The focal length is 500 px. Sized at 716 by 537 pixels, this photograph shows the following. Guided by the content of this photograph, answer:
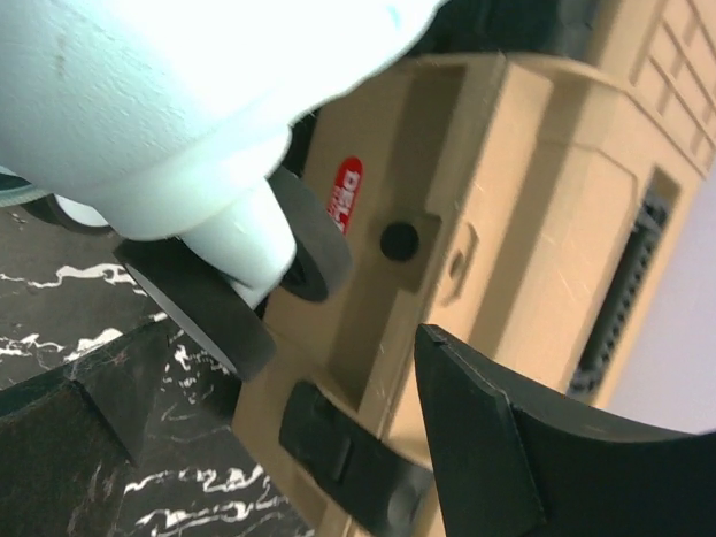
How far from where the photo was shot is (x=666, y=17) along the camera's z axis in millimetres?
249

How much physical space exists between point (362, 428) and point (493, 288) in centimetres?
10.7

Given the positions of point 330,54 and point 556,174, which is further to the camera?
point 556,174

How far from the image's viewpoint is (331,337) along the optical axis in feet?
1.091

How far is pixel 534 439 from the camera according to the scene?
0.243 feet

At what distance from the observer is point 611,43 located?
0.234 metres

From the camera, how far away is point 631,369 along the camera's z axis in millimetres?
425

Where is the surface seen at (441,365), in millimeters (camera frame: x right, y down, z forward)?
(20, 23, 122)

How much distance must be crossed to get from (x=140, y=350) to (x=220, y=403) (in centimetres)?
31.2

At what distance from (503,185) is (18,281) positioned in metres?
0.277

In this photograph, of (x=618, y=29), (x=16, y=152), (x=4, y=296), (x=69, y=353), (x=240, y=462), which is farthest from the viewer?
(x=240, y=462)

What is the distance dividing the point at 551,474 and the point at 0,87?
9.4 centimetres

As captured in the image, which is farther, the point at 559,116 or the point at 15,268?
the point at 15,268

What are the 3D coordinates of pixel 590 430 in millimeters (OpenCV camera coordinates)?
(31, 22, 70)

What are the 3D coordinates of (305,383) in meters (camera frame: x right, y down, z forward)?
(-0.035, 0.075, 0.323)

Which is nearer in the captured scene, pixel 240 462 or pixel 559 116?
pixel 559 116

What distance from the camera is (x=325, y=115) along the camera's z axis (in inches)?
14.30

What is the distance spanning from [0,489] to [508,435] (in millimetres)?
77

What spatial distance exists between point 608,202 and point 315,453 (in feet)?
0.719

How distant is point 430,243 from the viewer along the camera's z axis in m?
0.272

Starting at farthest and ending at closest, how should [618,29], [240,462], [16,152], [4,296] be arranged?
[240,462] > [4,296] > [618,29] > [16,152]

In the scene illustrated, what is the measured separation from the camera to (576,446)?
6.3cm

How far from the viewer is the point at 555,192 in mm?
249
